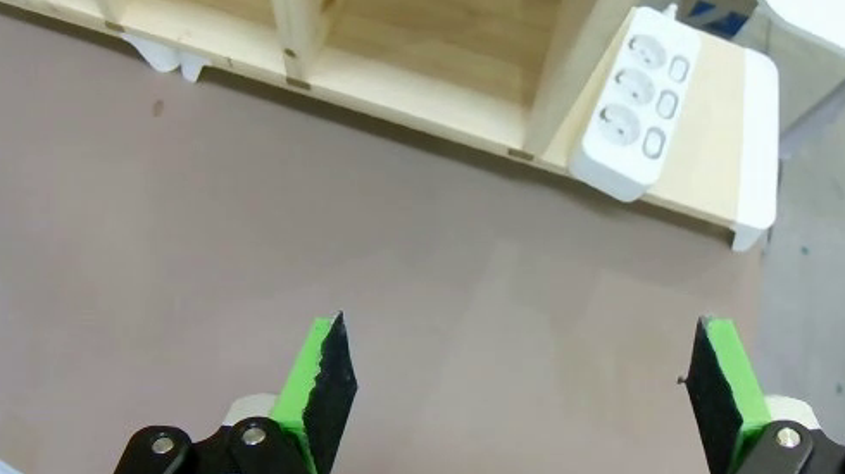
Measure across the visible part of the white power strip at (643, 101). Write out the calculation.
Real span ≈ 6.9 cm
Edge pixels: (604, 85), (678, 116)
Apparent span = √((678 − 604)² + (116 − 85)²) = 80 px
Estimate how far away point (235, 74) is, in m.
0.551
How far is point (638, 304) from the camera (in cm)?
53.4
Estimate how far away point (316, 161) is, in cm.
53.2
